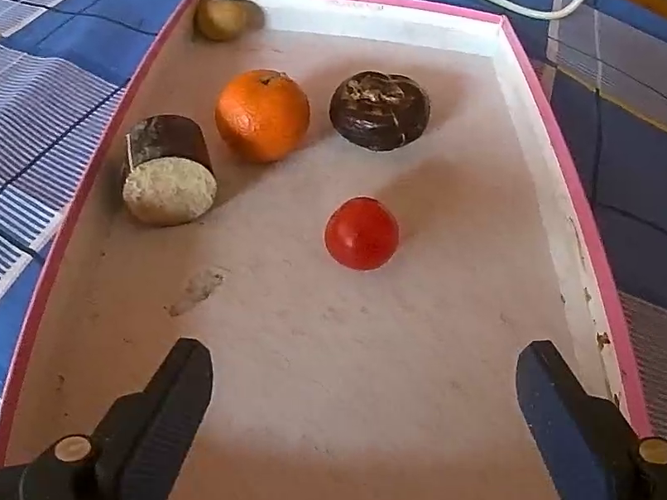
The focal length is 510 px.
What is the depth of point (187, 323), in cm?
16.1
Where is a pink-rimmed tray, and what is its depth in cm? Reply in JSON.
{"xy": [364, 496], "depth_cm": 13.3}
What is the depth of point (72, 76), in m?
0.242
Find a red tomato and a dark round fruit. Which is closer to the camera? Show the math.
Red tomato: at (359, 231), depth ≈ 17.2 cm
Dark round fruit: at (377, 112), depth ≈ 21.4 cm
Compare the depths: 17.2 < 21.4
Closer to the camera: red tomato
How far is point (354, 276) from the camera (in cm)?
18.4
